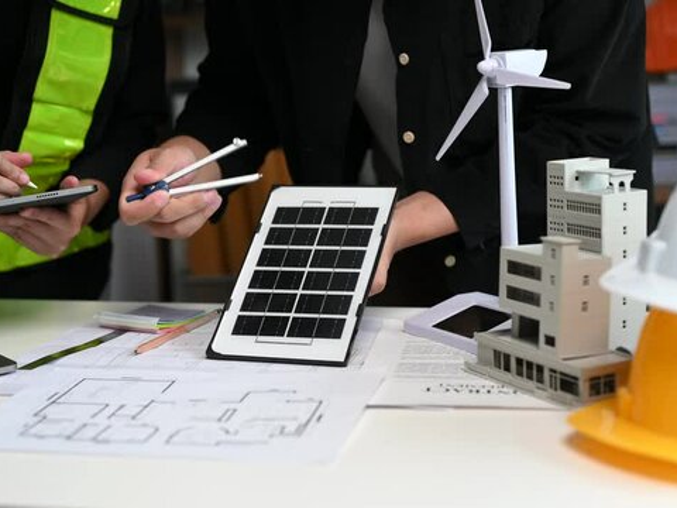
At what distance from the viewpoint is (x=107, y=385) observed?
41.4 inches

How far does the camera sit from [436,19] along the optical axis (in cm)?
147

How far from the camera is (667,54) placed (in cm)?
253

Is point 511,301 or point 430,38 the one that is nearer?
point 511,301

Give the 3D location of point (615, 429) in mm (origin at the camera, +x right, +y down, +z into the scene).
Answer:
(222, 140, 848)

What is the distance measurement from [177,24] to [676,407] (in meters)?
2.32

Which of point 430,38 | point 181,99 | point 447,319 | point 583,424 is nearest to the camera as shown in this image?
point 583,424

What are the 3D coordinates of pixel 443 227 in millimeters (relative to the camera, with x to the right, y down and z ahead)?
(138, -34, 1394)

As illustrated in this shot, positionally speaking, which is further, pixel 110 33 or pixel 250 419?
pixel 110 33

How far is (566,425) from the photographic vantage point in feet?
2.99

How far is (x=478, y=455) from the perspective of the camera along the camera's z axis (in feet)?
2.82

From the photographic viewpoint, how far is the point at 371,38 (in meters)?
1.55

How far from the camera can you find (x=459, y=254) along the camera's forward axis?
58.7 inches

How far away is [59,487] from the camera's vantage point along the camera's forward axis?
0.82 meters

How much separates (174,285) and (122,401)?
199 centimetres

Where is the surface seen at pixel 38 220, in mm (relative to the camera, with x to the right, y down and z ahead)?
(-388, -43, 1369)

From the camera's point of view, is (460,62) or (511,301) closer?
(511,301)

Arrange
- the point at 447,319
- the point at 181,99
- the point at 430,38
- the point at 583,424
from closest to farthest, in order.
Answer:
1. the point at 583,424
2. the point at 447,319
3. the point at 430,38
4. the point at 181,99

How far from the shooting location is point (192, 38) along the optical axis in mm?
3002

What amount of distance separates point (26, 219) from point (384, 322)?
48 centimetres

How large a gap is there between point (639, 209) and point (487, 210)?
1.29 ft

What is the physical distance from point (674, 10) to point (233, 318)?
1772mm

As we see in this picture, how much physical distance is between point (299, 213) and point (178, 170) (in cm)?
22
